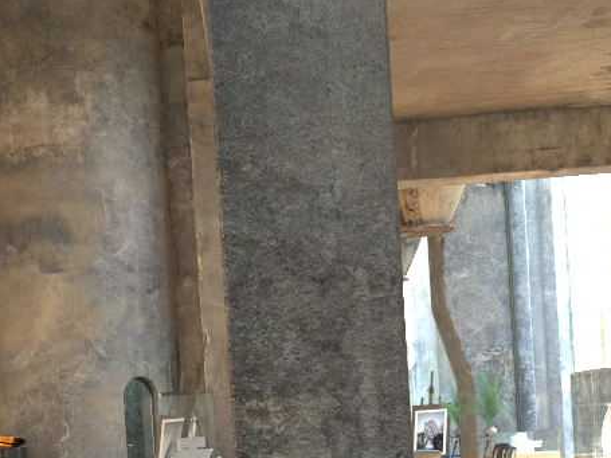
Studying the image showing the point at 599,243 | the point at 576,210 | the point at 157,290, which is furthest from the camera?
the point at 576,210

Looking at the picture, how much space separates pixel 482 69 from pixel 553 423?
1967cm

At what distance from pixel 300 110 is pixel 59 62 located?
74.4 ft

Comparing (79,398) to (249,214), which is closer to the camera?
(249,214)

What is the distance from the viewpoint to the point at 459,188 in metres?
15.5

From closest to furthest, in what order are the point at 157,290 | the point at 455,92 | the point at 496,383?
the point at 455,92 < the point at 496,383 < the point at 157,290

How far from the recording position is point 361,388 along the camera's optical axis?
2947 mm

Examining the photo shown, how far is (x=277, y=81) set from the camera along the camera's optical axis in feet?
10.1

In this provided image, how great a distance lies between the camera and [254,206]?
3018mm

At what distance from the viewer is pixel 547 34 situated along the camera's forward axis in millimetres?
9041

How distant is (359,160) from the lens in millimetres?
3046

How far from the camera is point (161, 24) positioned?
27.2 m

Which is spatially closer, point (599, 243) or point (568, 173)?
point (568, 173)

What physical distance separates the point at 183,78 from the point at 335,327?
80.0ft

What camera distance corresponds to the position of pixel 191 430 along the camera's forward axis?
2078 inches

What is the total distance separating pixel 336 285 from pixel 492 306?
14.6 meters

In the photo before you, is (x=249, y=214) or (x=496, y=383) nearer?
(x=249, y=214)

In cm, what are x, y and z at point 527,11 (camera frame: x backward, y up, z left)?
(-853, 141, -147)

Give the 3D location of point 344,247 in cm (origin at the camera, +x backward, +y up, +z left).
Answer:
(-301, -5, -10)

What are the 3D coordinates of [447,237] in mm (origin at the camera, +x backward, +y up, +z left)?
(-17429, -141, -2026)

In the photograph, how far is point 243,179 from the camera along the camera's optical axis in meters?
3.03

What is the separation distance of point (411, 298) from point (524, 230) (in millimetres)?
4878

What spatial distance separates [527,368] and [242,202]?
24929 millimetres
